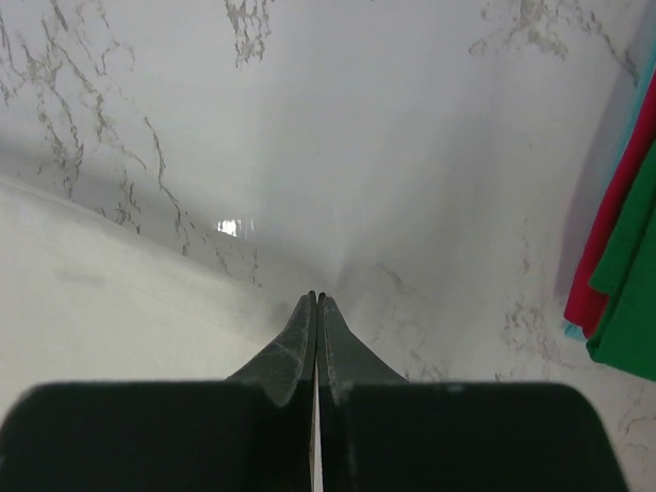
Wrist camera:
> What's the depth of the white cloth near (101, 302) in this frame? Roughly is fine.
Looking through the camera, the white cloth near (101, 302) is about 0.19 m away.
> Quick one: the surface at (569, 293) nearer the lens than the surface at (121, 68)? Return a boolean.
true
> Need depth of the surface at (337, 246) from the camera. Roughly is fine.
The distance between the camera and the surface at (337, 246) comes out to 0.17 m.
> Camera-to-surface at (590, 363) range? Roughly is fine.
Along the camera's viewing axis, the surface at (590, 363) is 0.16 m out.
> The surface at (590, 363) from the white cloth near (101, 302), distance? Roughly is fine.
The surface at (590, 363) and the white cloth near (101, 302) are 0.21 m apart.
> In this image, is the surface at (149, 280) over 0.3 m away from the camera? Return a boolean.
false
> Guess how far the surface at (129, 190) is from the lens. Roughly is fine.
The surface at (129, 190) is at a depth of 0.18 m.
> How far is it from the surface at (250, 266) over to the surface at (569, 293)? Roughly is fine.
The straight-line distance between the surface at (250, 266) and the surface at (569, 293) is 0.12 m.
